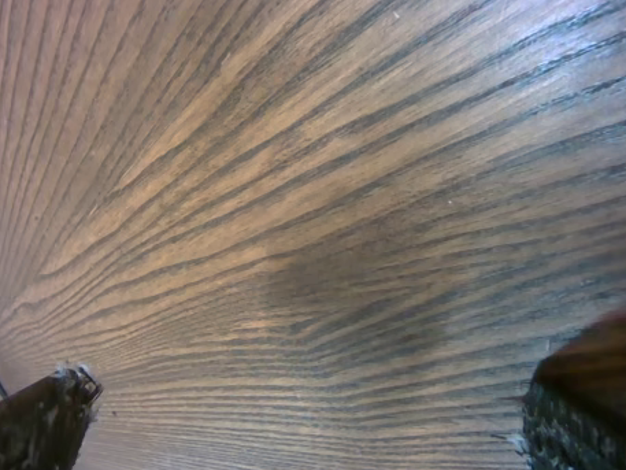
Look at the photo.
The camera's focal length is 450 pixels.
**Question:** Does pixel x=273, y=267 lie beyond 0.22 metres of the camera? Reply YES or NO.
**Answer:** NO

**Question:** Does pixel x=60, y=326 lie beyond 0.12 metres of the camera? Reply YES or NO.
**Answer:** YES

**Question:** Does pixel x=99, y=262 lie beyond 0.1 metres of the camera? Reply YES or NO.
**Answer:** YES

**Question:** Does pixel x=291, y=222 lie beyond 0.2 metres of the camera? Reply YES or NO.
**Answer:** NO

